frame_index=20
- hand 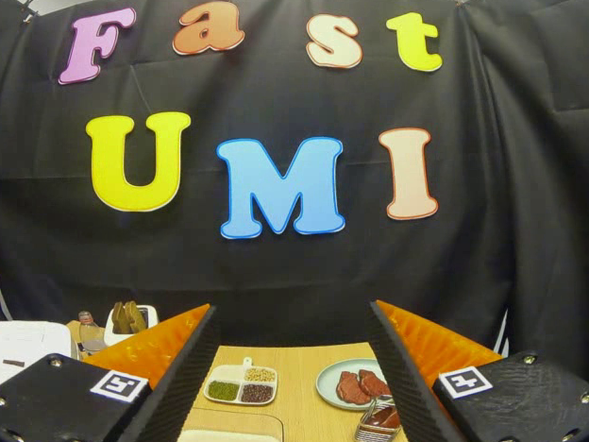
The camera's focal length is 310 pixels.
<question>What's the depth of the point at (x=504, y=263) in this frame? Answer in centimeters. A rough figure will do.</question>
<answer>81</answer>
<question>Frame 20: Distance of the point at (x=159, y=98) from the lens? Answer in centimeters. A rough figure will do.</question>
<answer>78</answer>
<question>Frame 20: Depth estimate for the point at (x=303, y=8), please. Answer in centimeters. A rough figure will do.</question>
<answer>83</answer>
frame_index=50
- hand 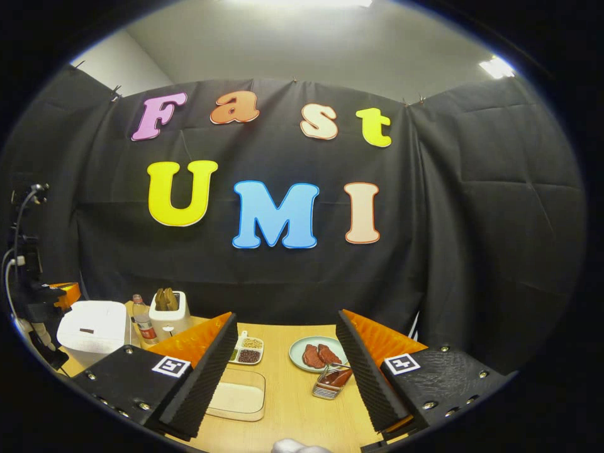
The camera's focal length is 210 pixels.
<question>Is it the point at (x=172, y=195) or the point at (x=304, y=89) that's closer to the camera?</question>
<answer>point at (x=172, y=195)</answer>
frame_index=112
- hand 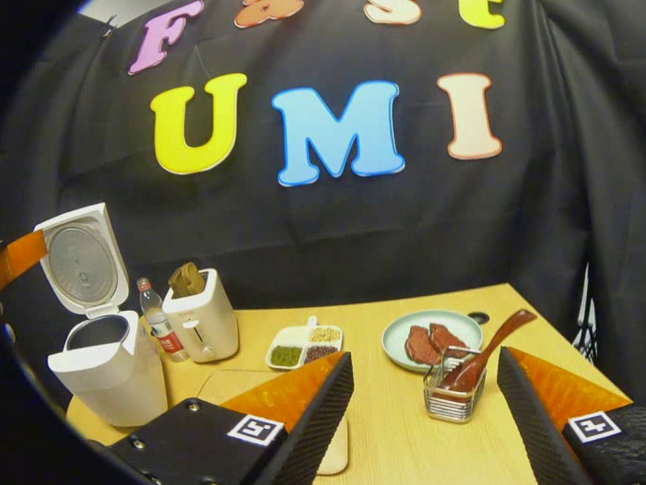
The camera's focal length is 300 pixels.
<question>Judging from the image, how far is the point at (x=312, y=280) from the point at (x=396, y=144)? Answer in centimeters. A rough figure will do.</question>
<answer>50</answer>
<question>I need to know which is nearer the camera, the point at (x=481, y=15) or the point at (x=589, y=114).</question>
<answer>point at (x=589, y=114)</answer>
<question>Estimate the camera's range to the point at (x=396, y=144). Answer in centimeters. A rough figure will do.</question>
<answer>76</answer>
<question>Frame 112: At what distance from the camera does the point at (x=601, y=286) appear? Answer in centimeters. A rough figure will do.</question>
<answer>53</answer>
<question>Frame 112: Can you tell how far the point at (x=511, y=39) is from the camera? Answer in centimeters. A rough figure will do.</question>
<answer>62</answer>
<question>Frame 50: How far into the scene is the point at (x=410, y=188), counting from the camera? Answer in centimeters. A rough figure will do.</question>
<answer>97</answer>
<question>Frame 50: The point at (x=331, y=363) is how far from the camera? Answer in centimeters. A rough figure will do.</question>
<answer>47</answer>
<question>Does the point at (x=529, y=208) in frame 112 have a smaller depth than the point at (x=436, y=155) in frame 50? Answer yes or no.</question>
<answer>yes</answer>
